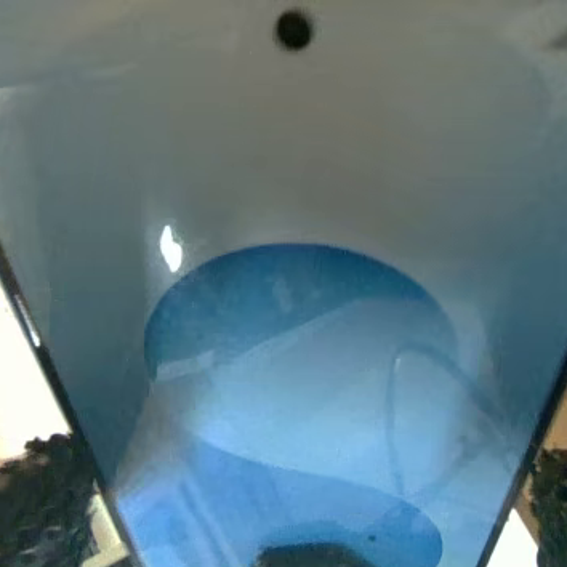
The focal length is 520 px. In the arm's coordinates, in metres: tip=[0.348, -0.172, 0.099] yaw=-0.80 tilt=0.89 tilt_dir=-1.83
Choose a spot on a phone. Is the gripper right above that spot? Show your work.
Phone: at (308, 193)
Spot straight below the gripper: (319, 473)
Offset right in the image ≈ 0.016 m (as if seen from straight overhead; perspective puts the point's pixel left of the landing spot)
Offset up in the image ≈ 0.048 m
Image right, in the arm's axes = (cos(yaw), sin(yaw)) = (cos(-0.80), sin(-0.80)) = (0.697, -0.717)
Image up, in the arm's axes = (-sin(yaw), cos(yaw)) = (0.717, 0.697)
Move = offset right * image right + offset up * image up = 0.016 * (0.697, -0.717) + 0.048 * (0.717, 0.697) = (0.046, 0.022) m
New position = tip + move = (0.348, -0.172) + (0.046, 0.022) = (0.394, -0.150) m
Length of the move = sqrt(0.046^2 + 0.022^2) = 0.051 m
Lined up (within 0.02 m)? 0.051 >= 0.02, so no
